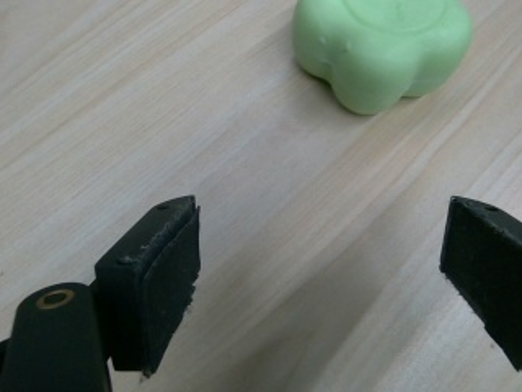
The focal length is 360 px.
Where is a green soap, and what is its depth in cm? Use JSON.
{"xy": [382, 46], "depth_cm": 11.7}
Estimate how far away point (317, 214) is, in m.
0.14
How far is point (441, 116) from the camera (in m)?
0.15
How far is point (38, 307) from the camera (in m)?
0.06
